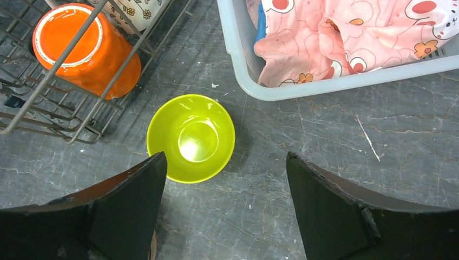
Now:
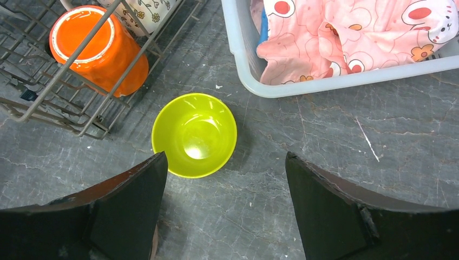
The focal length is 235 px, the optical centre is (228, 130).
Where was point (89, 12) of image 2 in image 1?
[73, 11]
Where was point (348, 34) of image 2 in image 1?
[350, 30]
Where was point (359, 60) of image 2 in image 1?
[361, 58]
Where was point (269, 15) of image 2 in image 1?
[267, 11]
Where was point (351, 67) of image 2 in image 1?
[352, 66]
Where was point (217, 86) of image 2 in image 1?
[214, 85]
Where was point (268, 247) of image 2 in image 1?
[268, 249]
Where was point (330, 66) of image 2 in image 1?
[332, 65]
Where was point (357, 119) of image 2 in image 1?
[358, 118]
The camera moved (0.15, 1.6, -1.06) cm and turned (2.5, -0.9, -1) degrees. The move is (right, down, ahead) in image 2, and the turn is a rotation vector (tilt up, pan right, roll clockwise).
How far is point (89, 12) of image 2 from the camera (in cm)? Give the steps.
In image 1: (73, 11)
Lens distortion: small
With the camera's turn undone = (73, 11) rotated by (-2.5, 0.9, 1) degrees = (83, 22)
Shift in y = 22 - 12 = 10 px
Pixels from centre = 22 - 130 = -108 px
Depth = (focal length × move down - pixels from centre × move ahead) / shift = (235 × 1.6 - (-108) × (-1.06)) / 10 = (376 - 114.48) / 10 = 261.52 / 10 = 26.2 cm
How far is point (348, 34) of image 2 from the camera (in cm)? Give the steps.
In image 1: (350, 30)
Lens distortion: small
With the camera's turn undone = (350, 30) rotated by (-2.5, 0.9, 1) degrees = (354, 43)
Shift in y = 43 - 34 = 9 px, too small to triangulate
Estimated depth ≈ 29.0 cm
